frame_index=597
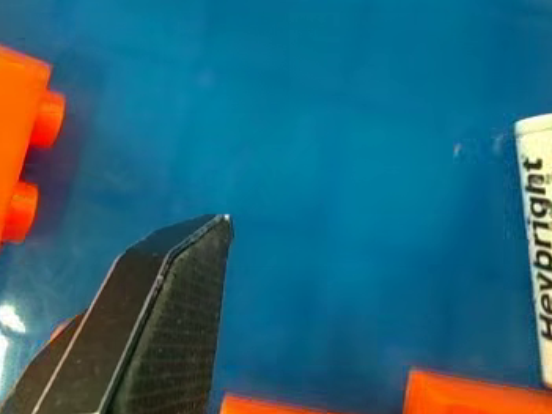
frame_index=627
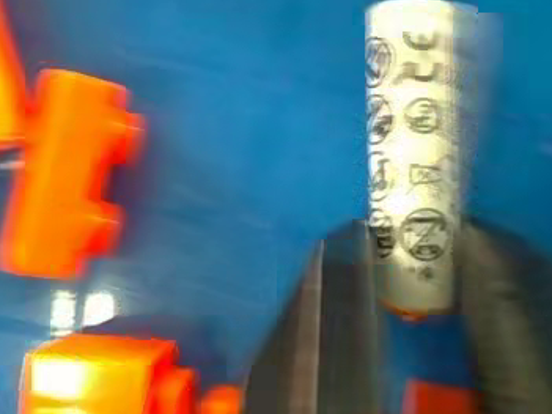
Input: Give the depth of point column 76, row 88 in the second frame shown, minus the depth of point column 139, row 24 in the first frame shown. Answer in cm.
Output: -2.1 cm
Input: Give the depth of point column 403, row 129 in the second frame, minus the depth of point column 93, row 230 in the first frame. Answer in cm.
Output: -3.0 cm
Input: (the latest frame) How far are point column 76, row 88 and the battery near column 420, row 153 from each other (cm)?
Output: 5.8 cm
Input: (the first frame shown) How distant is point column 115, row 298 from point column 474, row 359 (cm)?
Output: 8.1 cm
